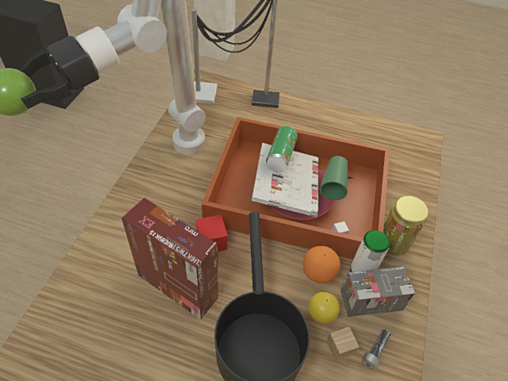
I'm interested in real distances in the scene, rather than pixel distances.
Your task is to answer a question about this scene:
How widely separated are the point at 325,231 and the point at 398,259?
0.20 m

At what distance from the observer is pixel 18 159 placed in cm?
206.1

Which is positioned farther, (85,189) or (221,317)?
(85,189)

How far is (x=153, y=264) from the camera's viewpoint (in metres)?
0.86

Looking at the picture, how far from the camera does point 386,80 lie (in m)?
2.59

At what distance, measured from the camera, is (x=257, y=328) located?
90.6 cm

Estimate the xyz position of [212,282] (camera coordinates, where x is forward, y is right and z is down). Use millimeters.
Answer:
(859, -79, 174)

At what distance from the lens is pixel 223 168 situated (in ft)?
3.62

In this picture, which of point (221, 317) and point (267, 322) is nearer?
point (221, 317)

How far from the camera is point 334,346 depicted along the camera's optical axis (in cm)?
86.2

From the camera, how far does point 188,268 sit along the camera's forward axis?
77.1 cm

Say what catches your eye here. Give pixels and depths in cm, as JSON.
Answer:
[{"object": "bolt", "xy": [375, 351], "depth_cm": 86.9}, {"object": "can", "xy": [371, 252], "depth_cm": 89.0}]

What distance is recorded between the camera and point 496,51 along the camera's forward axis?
9.294ft

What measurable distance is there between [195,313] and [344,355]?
0.987ft

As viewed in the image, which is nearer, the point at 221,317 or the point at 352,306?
the point at 221,317

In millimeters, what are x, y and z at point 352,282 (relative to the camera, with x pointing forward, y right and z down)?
(896, 194, 183)

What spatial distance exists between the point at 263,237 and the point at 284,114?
433 mm

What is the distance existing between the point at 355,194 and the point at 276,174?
0.716 ft
